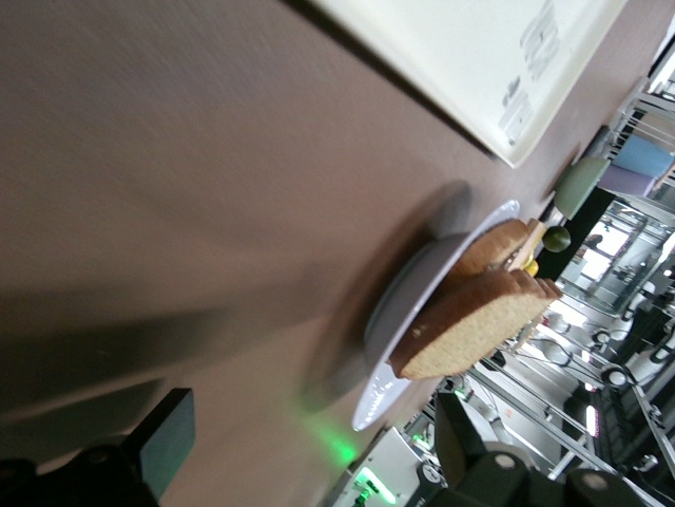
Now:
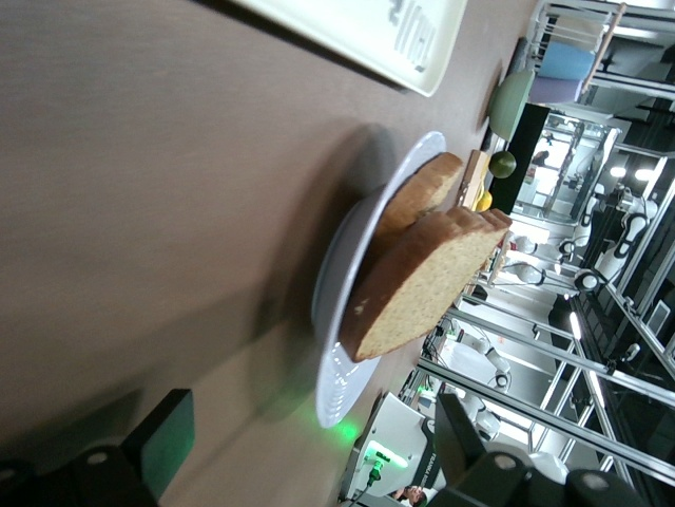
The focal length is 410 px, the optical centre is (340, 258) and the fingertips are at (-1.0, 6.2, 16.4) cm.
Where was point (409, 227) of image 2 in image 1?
[477, 275]
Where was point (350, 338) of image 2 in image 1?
[400, 355]
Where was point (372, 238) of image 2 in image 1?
[445, 276]
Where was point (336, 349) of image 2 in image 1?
[383, 362]
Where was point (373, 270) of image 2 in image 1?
[438, 303]
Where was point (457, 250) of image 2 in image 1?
[510, 306]
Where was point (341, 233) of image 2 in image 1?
[414, 265]
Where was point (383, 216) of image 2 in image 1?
[458, 260]
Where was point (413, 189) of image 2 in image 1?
[485, 244]
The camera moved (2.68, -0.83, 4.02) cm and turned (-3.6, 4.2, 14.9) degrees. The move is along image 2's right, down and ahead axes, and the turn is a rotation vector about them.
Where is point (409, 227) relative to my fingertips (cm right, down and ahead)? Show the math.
In image 1: (477, 275)
Lens distortion: small
Without the rotation = (477, 275) rotated by (3.6, -4.2, -14.9) degrees = (441, 218)
Shift in x = 441 − 409 = 32 px
Pixels from centre = 441 − 340 = 101 px
Depth = (focal length × move right − pixels from centre × move ahead) / shift = (410 × 2.68 − 101 × 4.02) / 32 = (1098.8 − 406.02) / 32 = 692.78 / 32 = 21.6 cm
Right of the camera = (x − centre x) × depth / focal length = (409 − 340) × 21.6 / 410 = 3.6 cm
Down from the camera = (y − centre y) × depth / focal length = (227 − 258) × 21.6 / 410 = -1.6 cm
Offset = (right, down, depth) − fingertips = (3.6, -1.6, 21.6) − (-1.0, 6.2, 16.4) = (4.6, -7.8, 5.2) cm
Would the fingertips close on that exact spot? no
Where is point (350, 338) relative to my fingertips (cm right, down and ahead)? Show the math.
In image 1: (400, 355)
Lens distortion: small
Without the rotation = (400, 355) rotated by (3.6, -4.2, -14.9) degrees = (388, 313)
Shift in x = 388 − 350 = 38 px
Pixels from centre = 388 − 340 = 48 px
Depth = (focal length × move right − pixels from centre × move ahead) / shift = (410 × 2.68 − 48 × 4.02) / 38 = (1098.8 − 192.96) / 38 = 905.84 / 38 = 23.8 cm
Right of the camera = (x − centre x) × depth / focal length = (350 − 340) × 23.8 / 410 = 0.6 cm
Down from the camera = (y − centre y) × depth / focal length = (338 − 258) × 23.8 / 410 = 4.6 cm
Offset = (right, down, depth) − fingertips = (0.6, 4.6, 23.8) − (-1.0, 6.2, 16.4) = (1.6, -1.6, 7.4) cm
Would the fingertips close on that exact spot? no
